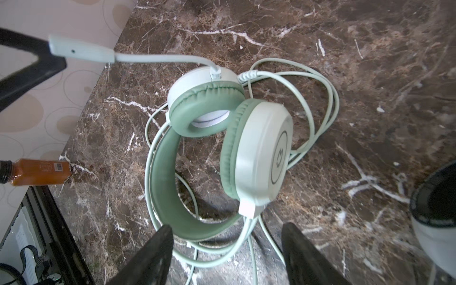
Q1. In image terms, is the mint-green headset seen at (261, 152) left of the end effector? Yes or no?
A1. No.

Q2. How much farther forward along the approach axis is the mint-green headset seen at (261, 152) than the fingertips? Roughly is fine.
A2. Roughly 47 mm.

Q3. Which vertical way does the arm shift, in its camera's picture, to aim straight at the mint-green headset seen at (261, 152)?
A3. Shift up.

